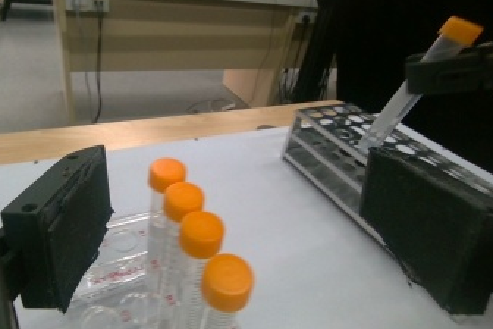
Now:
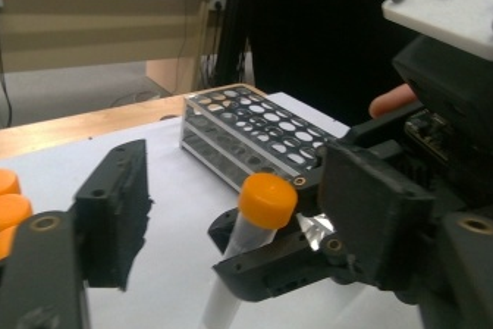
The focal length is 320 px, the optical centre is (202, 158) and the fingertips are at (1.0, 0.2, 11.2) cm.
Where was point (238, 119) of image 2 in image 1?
[352, 137]
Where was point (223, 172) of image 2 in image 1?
[326, 186]
